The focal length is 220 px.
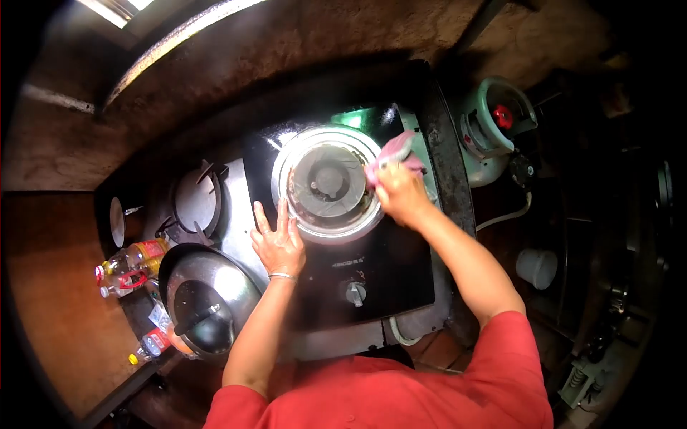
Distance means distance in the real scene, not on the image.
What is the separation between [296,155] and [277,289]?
0.258m

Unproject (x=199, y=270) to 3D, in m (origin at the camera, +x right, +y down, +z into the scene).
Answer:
(-0.307, 0.127, 0.419)

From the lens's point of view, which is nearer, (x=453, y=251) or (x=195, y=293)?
(x=453, y=251)

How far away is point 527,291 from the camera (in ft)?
3.530

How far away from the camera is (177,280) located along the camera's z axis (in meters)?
0.417

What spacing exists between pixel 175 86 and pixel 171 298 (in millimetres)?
480

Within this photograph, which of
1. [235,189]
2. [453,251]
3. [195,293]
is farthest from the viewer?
[235,189]

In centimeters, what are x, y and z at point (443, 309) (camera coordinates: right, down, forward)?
(29.9, 26.3, 51.2)

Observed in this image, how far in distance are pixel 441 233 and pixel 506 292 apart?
14.6 cm

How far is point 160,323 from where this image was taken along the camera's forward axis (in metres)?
0.481

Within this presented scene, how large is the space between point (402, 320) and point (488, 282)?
0.326 meters

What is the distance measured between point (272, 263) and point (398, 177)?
27.2cm

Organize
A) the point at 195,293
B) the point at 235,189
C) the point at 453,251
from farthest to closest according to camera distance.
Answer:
the point at 235,189, the point at 195,293, the point at 453,251

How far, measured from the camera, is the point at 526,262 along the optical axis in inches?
35.54

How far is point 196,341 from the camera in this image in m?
0.432

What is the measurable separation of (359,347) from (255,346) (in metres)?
0.348

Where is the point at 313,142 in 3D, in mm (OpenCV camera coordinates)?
(-42, -142, 419)

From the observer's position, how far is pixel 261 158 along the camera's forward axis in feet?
1.385

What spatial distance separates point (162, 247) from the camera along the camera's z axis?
0.504 meters

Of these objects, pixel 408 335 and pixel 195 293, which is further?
pixel 408 335

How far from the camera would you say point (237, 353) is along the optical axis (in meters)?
0.273

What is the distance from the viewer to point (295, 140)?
0.417m
